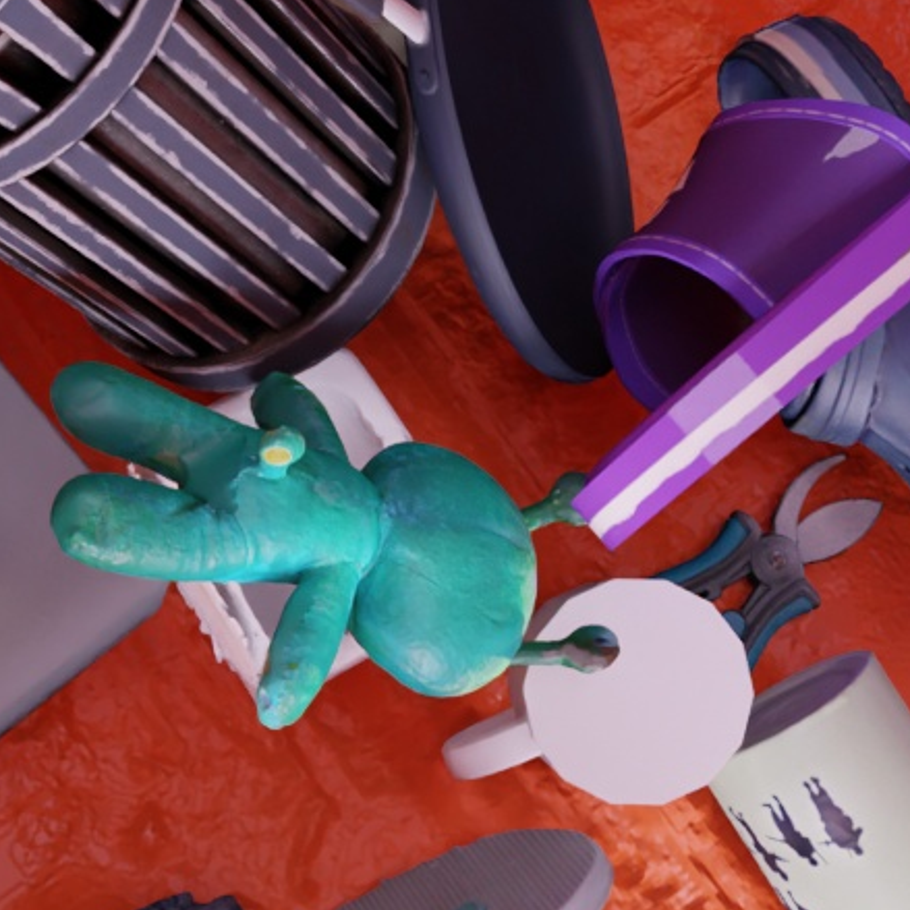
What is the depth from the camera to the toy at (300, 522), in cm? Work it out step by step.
Opposite edges: (59, 493), (579, 522)
Real size across the line of sight ~ 15.9 cm
Size in the image = sqrt((579 - 59)**2 + (522 - 493)**2) = 521 px
Focal length ~ 1900 px
Depth = focal length * real size / size in the image = 1900 * 15.9 / 521 = 58.0 cm
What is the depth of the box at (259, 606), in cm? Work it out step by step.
Opposite edges: (237, 392), (351, 669)
Real size across the line of sight ~ 10.3 cm
Size in the image = sqrt((351 - 237)**2 + (669 - 392)**2) = 300 px
Depth = focal length * real size / size in the image = 1900 * 10.3 / 300 = 65.2 cm
